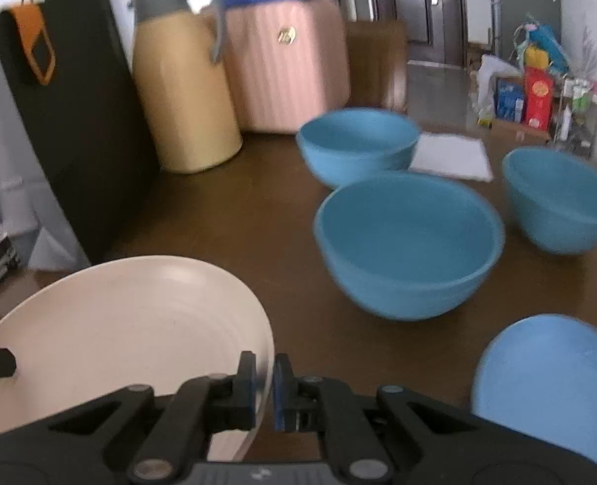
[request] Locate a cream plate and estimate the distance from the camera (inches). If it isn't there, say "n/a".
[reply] [123, 328], 7.5 inches
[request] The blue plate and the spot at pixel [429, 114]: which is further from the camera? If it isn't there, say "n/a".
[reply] spot at pixel [429, 114]
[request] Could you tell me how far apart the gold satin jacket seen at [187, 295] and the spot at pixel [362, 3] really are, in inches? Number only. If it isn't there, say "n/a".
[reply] n/a
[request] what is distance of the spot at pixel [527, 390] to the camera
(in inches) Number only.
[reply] 8.7
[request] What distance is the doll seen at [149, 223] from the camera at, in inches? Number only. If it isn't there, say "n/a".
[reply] n/a
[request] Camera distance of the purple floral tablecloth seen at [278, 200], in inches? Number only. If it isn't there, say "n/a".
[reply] n/a
